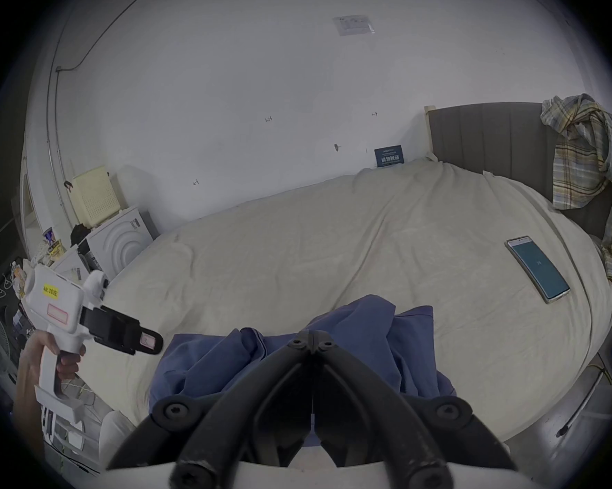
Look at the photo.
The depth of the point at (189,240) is 83.8 cm.
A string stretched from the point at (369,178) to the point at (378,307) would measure 79.3 cm.
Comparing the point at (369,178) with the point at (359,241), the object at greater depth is the point at (369,178).
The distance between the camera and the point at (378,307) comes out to 20.7 cm.
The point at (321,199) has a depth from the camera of 76.9 cm.
